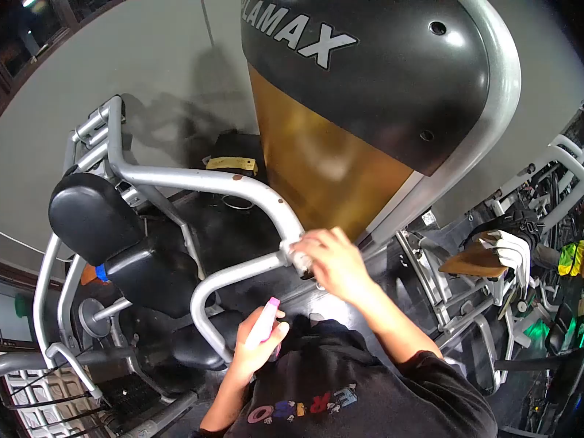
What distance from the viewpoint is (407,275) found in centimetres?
144.7

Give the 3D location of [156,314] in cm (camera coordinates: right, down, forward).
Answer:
(-96.3, 68.0, 128.7)

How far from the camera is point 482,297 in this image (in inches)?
49.10

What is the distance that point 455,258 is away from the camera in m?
0.735

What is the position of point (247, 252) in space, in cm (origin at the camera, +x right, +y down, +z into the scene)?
(-32.6, 24.3, 159.9)

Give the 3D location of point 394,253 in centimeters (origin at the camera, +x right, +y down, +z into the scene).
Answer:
(74.0, 23.6, 147.7)

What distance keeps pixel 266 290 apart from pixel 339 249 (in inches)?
43.08

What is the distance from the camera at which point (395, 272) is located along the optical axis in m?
1.472

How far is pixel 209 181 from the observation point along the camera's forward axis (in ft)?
1.535

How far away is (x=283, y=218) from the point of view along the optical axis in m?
0.448

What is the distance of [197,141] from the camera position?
47.66 inches

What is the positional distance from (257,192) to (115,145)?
481 mm

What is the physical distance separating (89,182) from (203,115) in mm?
817

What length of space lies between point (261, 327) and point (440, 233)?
5.942 ft

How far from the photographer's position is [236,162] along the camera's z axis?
1126 millimetres

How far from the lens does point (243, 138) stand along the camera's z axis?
129.2 cm
